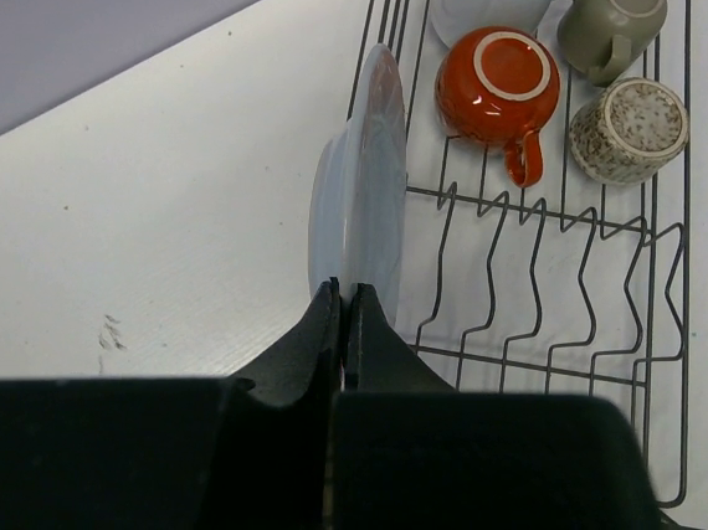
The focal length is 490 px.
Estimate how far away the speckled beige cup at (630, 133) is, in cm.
33.2
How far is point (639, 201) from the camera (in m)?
0.38
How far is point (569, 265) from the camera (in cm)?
36.5
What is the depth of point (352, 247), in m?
0.14
